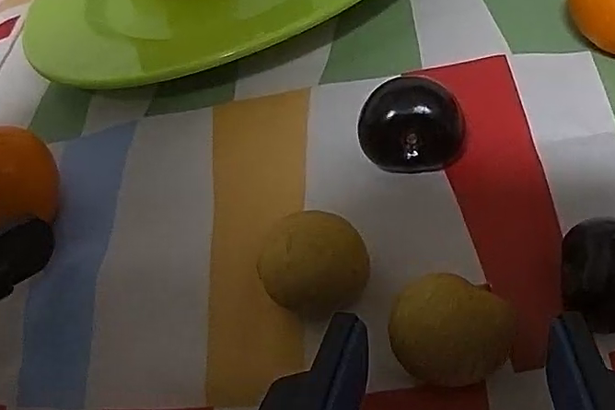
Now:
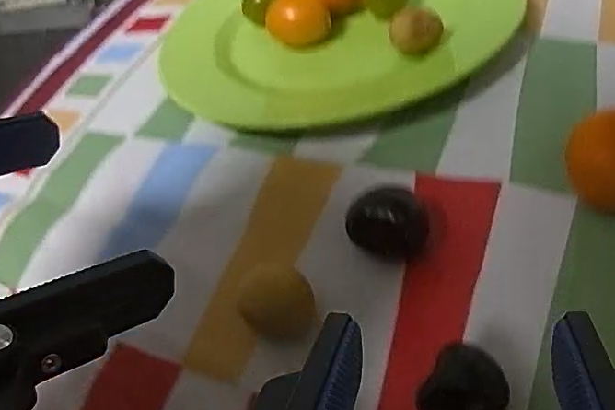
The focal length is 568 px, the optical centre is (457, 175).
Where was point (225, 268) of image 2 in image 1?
[209, 254]
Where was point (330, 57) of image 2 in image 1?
out of view
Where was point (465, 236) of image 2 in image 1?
[497, 117]
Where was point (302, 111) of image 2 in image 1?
[234, 41]
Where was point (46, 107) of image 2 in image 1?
out of view
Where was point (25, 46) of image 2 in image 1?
out of view
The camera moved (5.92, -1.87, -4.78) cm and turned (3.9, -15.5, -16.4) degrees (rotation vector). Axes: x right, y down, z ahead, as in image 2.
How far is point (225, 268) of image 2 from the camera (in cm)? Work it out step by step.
Match in image 1: (209, 254)
Lens distortion: too large to triangulate
Estimated depth ≈ 21.3 cm
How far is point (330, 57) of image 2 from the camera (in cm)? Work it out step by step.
Match in image 1: out of view, so can't triangulate
Estimated depth ≈ 30.1 cm
